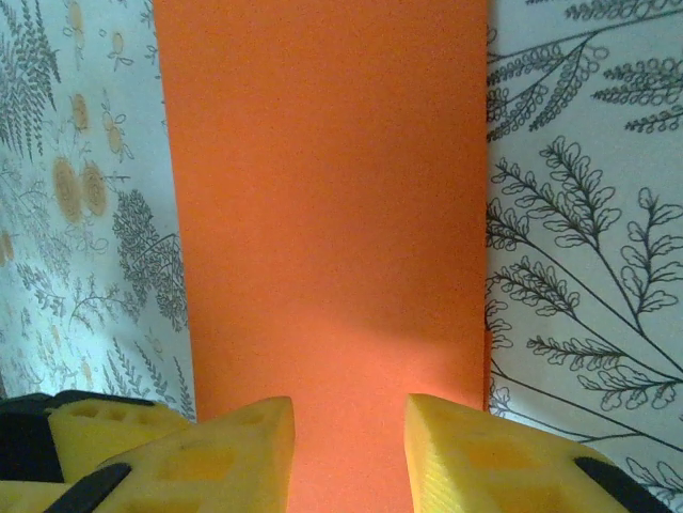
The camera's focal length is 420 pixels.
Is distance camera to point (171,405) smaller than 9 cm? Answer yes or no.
No

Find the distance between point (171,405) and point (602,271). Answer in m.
0.210 m

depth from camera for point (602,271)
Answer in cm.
8.0 cm

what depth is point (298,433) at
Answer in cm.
14.5 cm

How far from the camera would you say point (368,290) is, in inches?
4.5 in

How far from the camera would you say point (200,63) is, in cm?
14.1 cm

